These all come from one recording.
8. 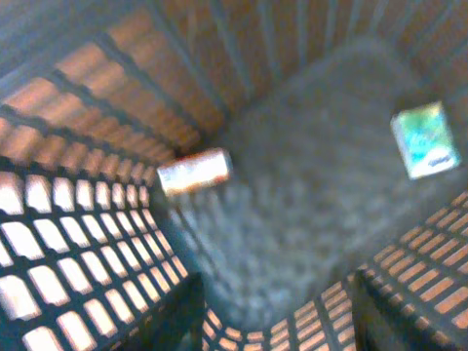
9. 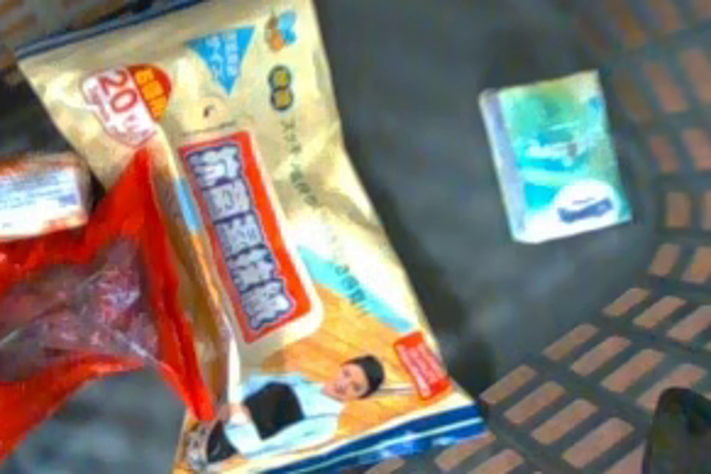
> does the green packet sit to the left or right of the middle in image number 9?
right
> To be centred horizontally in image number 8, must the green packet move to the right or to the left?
left
